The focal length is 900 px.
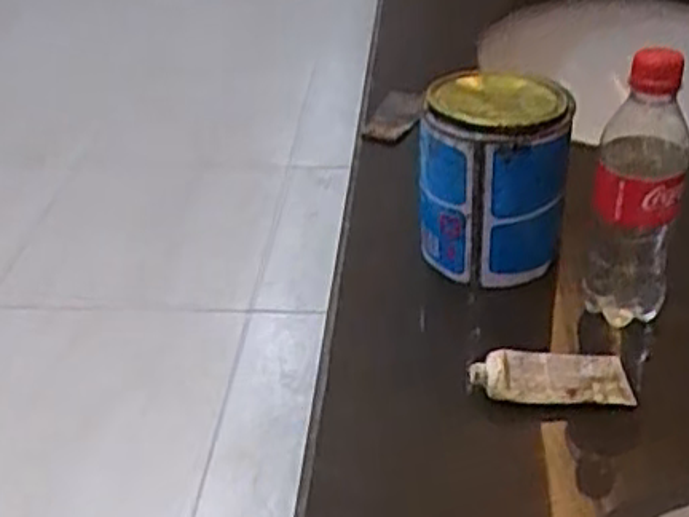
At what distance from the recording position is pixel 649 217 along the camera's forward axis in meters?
0.57

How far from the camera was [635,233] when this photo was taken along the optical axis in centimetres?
57.6

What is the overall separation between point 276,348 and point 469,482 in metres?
1.16

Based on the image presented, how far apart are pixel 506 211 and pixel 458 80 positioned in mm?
108

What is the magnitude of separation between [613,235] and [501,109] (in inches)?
4.47

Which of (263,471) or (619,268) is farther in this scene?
(263,471)

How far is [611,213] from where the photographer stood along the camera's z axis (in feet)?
1.94

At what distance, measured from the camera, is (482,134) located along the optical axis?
0.61m

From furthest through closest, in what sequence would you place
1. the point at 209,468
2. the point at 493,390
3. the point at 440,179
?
the point at 209,468 → the point at 440,179 → the point at 493,390

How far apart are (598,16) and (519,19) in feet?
0.33

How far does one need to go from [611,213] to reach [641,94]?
82 mm

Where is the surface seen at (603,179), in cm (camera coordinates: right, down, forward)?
(16.9, -5.1, 59.0)

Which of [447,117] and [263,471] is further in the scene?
[263,471]

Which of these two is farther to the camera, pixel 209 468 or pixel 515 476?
pixel 209 468

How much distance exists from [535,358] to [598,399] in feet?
0.15

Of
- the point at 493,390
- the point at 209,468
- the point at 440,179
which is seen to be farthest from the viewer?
the point at 209,468

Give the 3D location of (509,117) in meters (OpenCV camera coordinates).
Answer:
(0.109, -0.093, 0.597)

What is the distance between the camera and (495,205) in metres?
0.64

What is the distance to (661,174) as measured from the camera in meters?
0.57

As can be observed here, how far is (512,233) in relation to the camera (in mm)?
659

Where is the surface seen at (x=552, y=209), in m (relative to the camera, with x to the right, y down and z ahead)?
(0.149, -0.035, 0.650)

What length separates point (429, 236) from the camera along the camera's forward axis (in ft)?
2.28

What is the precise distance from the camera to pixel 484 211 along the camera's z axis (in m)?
0.64
